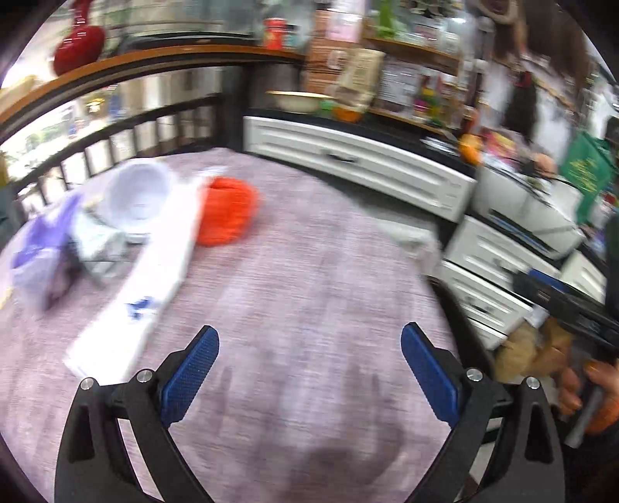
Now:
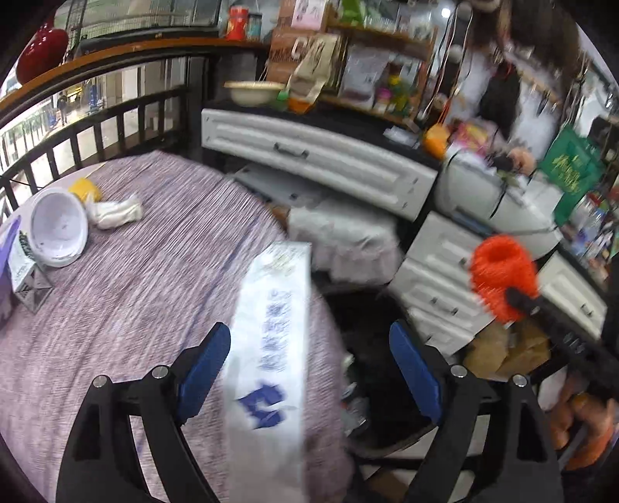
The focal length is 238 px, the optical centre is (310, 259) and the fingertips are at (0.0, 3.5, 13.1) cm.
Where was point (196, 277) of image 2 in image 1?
[313, 252]
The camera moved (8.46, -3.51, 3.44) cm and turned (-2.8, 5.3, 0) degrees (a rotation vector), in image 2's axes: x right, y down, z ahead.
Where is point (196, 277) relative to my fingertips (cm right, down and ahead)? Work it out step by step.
In image 1: (313, 252)
Lens distortion: too large to triangulate
Depth by eye: about 19.7 cm
Right of the camera: about -10.3 cm
Down from the camera: about 1.6 cm
Offset = (right, down, depth) - fingertips = (-10.3, 1.6, 19.7) - (0.0, 3.5, 13.1) = (-10.3, -1.9, 6.6) cm
Between the fingers? no
